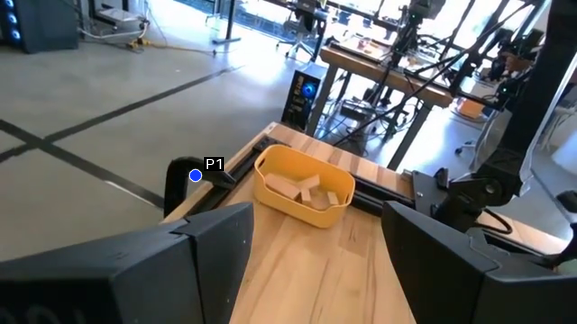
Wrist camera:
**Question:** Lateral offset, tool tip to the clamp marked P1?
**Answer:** Left 15.4 cm

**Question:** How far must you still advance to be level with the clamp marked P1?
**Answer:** About 30.3 cm

